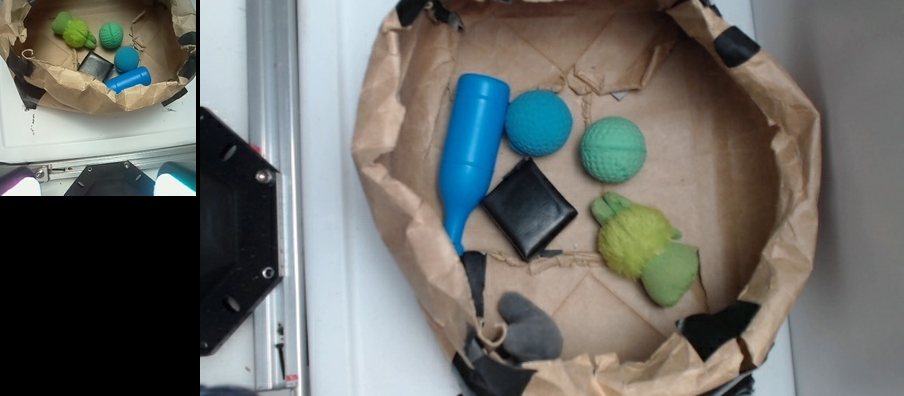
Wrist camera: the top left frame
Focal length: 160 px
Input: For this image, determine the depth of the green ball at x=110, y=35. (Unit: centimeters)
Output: 25.3cm
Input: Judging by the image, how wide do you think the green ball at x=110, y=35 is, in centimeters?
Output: 3.9cm
